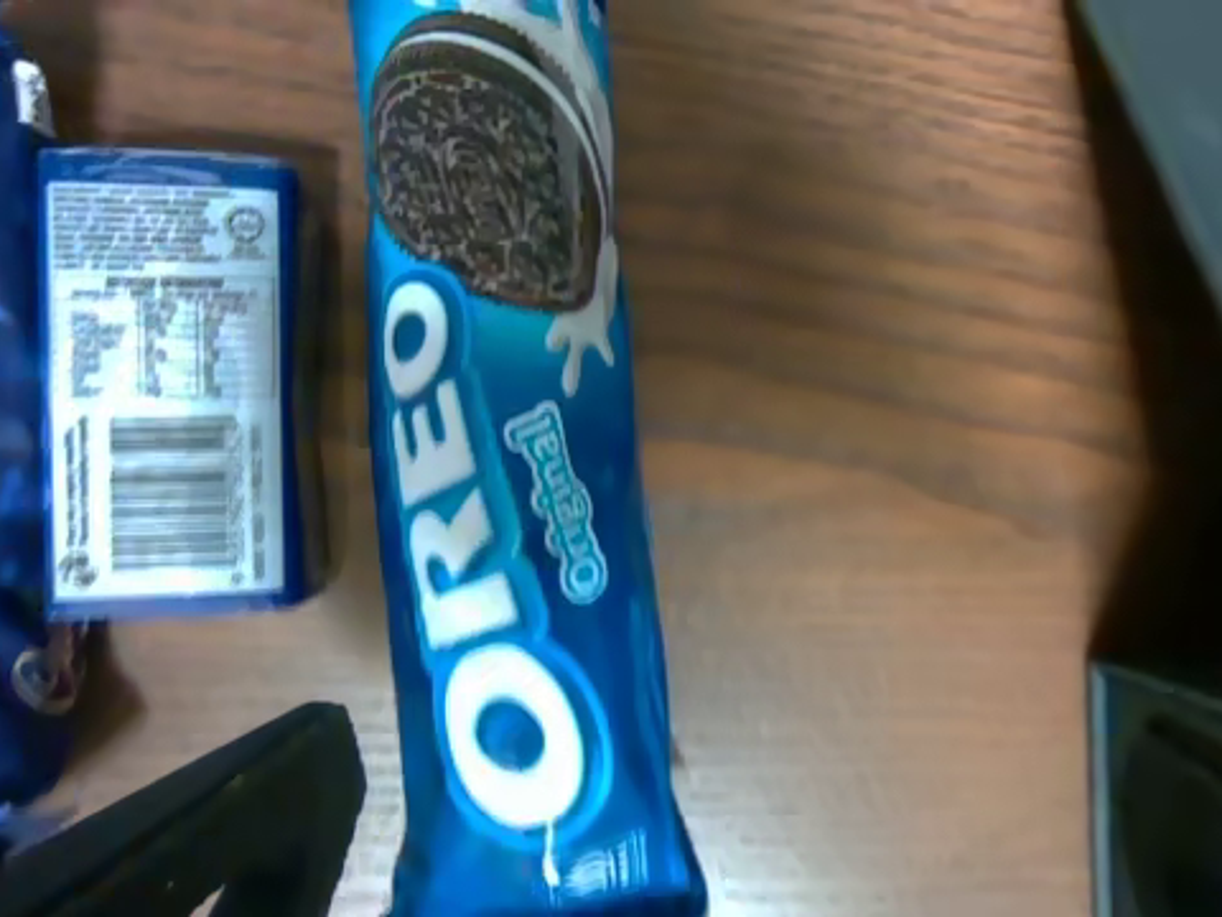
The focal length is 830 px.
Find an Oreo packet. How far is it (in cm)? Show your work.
Location: (510, 485)
Endpoints: (375, 465), (637, 453)
Size in pixels = √((637 - 375)² + (465 - 453)²) = 262 px
Actual size ≈ 4.2 cm
Depth = focal length × actual size / size in pixels = 830 × 4.2 / 262 = 13.3 cm
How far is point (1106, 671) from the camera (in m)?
0.186
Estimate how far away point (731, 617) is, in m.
0.175
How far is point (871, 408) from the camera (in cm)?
18.2
